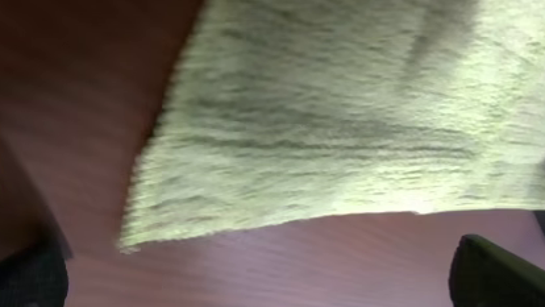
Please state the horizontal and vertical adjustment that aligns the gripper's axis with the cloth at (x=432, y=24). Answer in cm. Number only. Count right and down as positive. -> [+5.6, -3.8]
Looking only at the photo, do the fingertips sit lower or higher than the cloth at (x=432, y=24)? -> lower
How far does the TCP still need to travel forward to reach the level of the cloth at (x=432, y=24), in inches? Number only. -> 2.2
